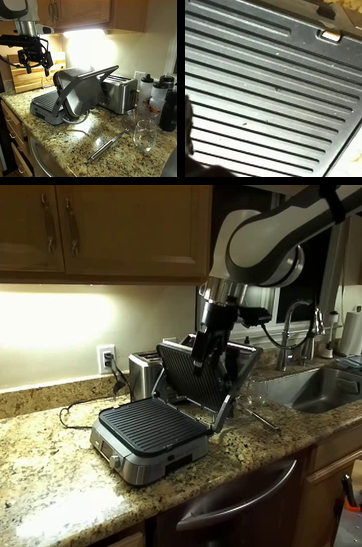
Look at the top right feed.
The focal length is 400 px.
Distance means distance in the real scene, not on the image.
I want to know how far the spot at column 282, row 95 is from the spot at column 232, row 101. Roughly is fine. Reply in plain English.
I get 49 millimeters.
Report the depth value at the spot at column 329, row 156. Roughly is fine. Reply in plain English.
444 millimeters or so.
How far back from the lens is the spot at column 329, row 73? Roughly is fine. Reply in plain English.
Maybe 387 millimeters.
